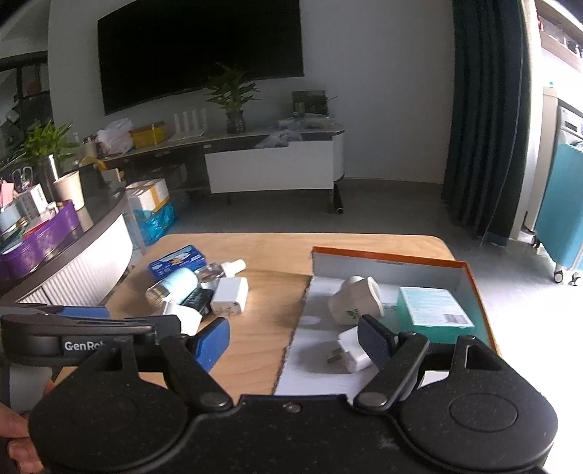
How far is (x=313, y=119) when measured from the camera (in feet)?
3.988

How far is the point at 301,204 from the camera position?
146.6 cm

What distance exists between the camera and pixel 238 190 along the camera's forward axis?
123.1 cm

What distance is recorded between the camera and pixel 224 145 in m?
1.197

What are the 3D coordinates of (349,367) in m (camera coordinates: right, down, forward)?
(0.056, 0.109, 0.251)

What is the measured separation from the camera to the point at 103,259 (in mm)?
577

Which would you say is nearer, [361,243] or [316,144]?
[361,243]

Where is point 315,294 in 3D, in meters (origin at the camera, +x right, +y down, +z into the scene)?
(0.029, 0.049, 0.358)

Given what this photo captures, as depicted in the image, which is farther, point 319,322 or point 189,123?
point 189,123

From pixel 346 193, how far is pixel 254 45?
100.4cm

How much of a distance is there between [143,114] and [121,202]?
1216 millimetres

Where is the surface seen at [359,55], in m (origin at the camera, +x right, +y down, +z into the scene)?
(0.352, -1.079, 1.132)

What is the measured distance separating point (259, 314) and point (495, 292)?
94.5 centimetres

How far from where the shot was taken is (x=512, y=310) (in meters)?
0.737

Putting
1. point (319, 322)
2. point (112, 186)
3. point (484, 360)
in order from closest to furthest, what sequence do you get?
point (484, 360), point (319, 322), point (112, 186)

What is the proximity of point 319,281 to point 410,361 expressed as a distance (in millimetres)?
309

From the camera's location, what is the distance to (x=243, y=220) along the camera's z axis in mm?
1361

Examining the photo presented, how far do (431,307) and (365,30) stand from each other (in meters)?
1.499

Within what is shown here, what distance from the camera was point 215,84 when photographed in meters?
1.111

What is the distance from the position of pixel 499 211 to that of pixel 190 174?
167.1 centimetres

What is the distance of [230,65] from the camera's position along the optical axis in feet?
3.884

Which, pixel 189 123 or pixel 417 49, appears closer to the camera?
pixel 417 49

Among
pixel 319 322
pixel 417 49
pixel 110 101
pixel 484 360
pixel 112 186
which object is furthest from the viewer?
pixel 110 101
